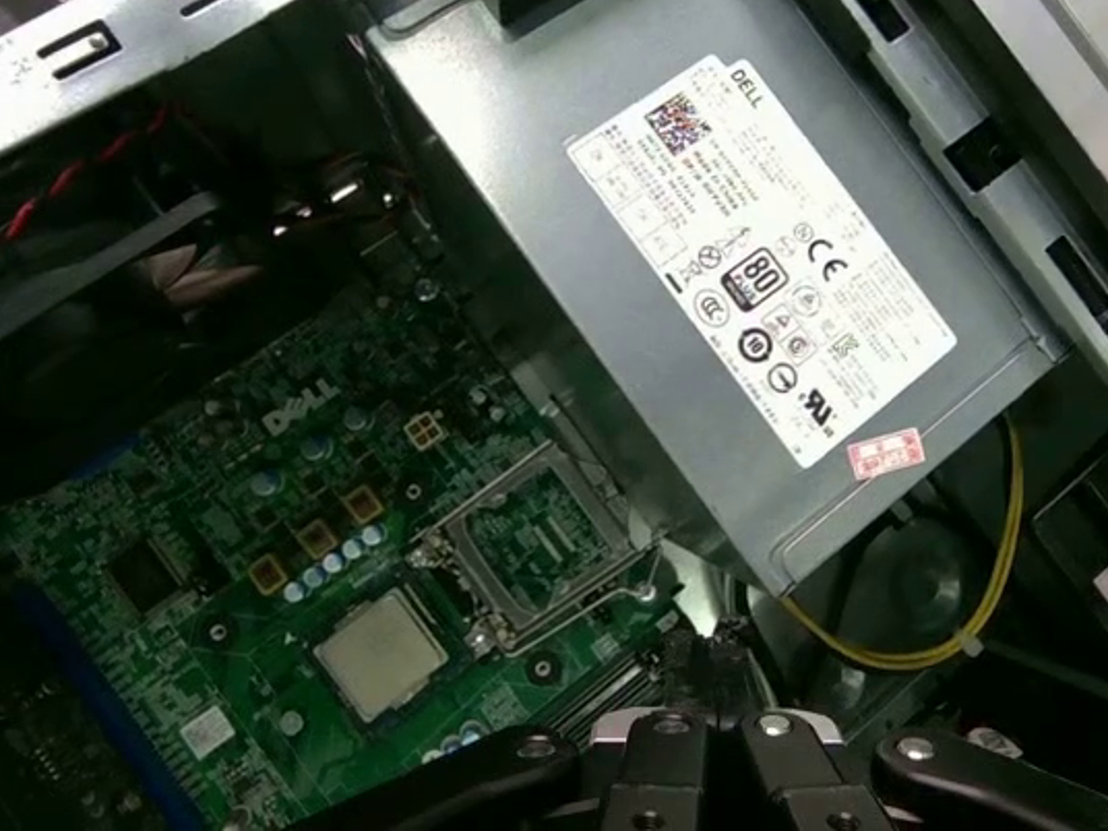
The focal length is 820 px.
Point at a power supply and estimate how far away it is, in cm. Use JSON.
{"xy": [763, 234], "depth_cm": 16.4}
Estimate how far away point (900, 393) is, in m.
0.164
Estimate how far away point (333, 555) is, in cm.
26.6
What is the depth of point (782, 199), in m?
0.165
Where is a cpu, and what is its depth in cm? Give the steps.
Position in the image: (381, 652)
Opposite edges: (338, 684), (426, 626)
Span in pixels = √((426 − 338)² + (684 − 626)²) = 105 px
Real span ≈ 3.3 cm
Distance = focal length × real span ÷ span in pixels = 820 × 3.3 ÷ 105 = 25.8 cm
